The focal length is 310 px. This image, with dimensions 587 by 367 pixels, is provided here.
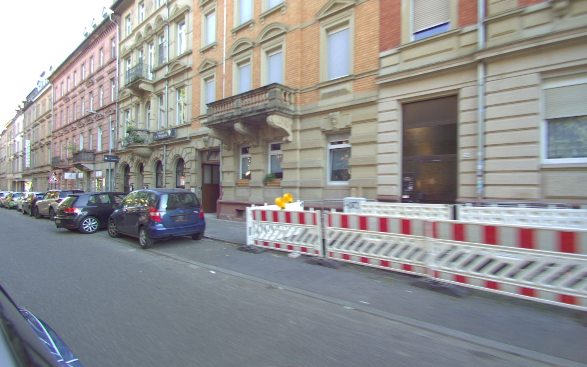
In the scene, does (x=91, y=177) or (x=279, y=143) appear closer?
(x=279, y=143)

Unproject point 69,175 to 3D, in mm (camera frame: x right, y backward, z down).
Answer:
(-22054, -30716, -724)

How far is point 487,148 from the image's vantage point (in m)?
7.49

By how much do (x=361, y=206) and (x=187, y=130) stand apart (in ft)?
41.3

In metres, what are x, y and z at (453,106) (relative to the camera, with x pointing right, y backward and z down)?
(4.52, -8.36, -2.01)

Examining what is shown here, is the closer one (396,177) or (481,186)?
(481,186)

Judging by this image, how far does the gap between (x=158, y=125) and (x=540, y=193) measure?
1957 cm

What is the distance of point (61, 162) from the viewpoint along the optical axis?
115ft

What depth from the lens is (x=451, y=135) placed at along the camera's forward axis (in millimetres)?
8402

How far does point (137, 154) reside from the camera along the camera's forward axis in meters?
19.8

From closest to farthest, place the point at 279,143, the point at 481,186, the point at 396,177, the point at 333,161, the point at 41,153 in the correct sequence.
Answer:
the point at 481,186 < the point at 396,177 < the point at 333,161 < the point at 279,143 < the point at 41,153

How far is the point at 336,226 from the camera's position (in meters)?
6.00

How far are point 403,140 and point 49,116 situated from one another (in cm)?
4561

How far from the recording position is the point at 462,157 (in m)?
7.99

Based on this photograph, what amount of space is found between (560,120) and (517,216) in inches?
117

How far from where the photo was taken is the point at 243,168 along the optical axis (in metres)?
14.4

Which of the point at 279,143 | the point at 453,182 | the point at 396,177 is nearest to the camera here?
the point at 453,182

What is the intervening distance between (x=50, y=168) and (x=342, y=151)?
4236 centimetres

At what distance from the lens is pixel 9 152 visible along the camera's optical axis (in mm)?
64046

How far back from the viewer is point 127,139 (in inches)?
761

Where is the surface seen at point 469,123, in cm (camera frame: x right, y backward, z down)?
(466, -786, -149)

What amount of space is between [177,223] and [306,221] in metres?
3.92

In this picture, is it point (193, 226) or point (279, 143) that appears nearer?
point (193, 226)
